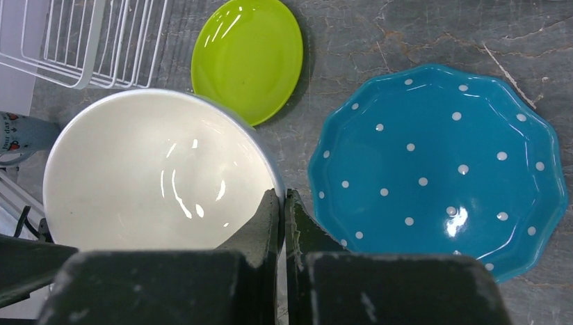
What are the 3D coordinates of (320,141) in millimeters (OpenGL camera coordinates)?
(33, 20, -294)

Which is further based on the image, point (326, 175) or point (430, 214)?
point (326, 175)

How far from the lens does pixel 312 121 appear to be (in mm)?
322

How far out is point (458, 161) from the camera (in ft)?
0.832

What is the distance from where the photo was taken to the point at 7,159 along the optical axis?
1.705ft

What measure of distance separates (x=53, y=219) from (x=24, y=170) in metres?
0.599

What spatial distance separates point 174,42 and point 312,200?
288 mm

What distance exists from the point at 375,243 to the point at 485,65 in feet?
0.599

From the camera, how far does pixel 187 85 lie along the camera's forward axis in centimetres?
40.1

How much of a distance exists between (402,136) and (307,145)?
98mm

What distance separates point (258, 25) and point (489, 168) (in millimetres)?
274

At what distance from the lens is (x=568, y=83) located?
0.755 feet

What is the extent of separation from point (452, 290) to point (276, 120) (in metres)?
0.317

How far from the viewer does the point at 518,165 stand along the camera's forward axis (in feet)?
0.768

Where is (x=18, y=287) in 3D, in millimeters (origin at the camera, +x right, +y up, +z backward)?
(-103, -48, -115)

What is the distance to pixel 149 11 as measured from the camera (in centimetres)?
43.2

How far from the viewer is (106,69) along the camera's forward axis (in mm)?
476

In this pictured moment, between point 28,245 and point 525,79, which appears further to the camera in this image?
point 525,79

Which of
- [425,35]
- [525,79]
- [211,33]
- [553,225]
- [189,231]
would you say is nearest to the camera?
[189,231]

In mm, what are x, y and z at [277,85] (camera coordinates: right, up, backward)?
(-10, 84, -332)

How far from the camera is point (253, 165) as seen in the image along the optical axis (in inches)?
6.42

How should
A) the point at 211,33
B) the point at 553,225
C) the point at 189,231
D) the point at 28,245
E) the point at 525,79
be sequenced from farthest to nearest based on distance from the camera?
the point at 211,33, the point at 525,79, the point at 553,225, the point at 189,231, the point at 28,245

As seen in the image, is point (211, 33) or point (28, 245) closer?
point (28, 245)
